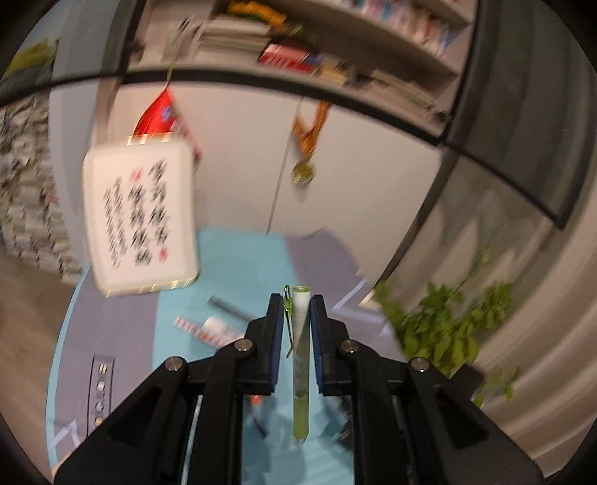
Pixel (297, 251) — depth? 19.9 inches
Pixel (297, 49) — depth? 21.6 inches
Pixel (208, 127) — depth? 19.4 inches
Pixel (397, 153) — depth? 24.7 inches
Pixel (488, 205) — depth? 21.5 inches
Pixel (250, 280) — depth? 15.9 inches
